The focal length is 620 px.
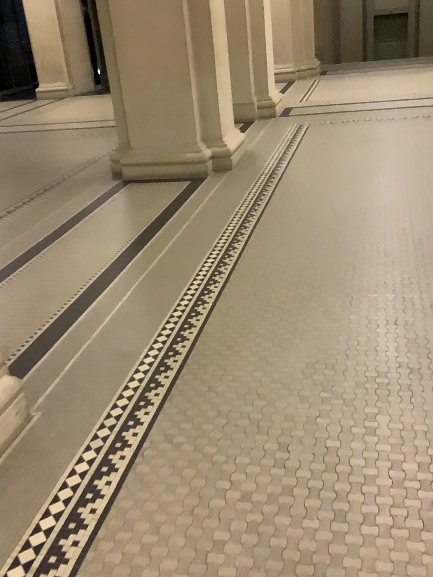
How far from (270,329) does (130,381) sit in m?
0.69

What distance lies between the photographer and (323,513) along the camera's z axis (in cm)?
179

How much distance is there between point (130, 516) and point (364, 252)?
2.16 metres

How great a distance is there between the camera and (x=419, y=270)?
3.21 metres

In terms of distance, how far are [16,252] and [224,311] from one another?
5.83 feet

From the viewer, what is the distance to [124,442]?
85.3 inches

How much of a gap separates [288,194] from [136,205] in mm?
1186

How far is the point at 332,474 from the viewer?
75.7 inches

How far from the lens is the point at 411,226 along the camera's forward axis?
3796 mm

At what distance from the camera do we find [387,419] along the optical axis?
214 cm

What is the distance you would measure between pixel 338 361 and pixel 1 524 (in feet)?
4.49

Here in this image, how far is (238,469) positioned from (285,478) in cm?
15

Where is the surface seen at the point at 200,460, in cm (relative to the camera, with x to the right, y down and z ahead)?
(-5, 56, 205)

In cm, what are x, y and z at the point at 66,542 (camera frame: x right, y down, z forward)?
(-43, 72, 177)

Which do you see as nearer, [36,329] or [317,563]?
[317,563]

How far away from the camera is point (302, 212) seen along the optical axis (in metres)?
4.25

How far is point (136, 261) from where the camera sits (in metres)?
3.76

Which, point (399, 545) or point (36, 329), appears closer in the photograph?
point (399, 545)

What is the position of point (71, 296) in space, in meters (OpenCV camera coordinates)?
(-0.78, 0.04, 3.35)

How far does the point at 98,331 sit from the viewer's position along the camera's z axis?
116 inches
